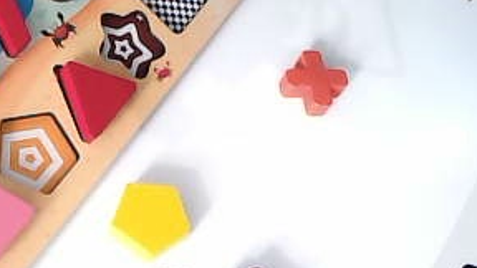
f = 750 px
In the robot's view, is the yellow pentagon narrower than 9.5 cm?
yes
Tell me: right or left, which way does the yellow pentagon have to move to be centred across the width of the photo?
right
